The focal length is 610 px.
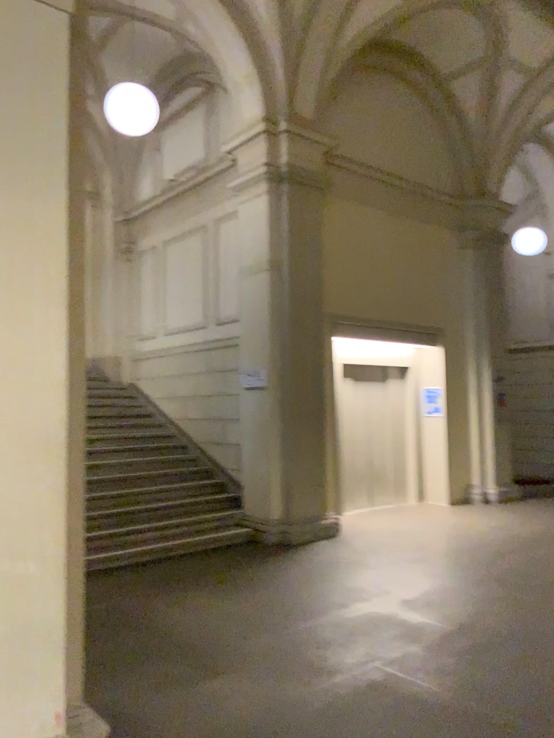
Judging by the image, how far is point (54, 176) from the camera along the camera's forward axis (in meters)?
2.41

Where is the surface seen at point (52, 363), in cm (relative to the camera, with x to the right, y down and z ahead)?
(-87, -1, 236)

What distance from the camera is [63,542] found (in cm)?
233

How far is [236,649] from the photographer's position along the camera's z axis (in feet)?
12.3

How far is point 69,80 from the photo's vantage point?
8.17ft

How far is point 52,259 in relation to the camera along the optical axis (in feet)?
7.81

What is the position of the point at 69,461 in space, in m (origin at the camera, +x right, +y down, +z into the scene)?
(-0.81, 0.37, 2.37)

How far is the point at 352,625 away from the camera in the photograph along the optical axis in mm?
4129

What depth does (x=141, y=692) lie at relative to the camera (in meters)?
3.20

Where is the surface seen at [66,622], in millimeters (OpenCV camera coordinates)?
(-812, 982, 2348)

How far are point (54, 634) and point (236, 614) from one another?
2227 mm

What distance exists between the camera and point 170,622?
4.19 m

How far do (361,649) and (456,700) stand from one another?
2.52ft

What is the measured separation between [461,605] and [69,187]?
12.8 feet

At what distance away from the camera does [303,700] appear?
3094 millimetres
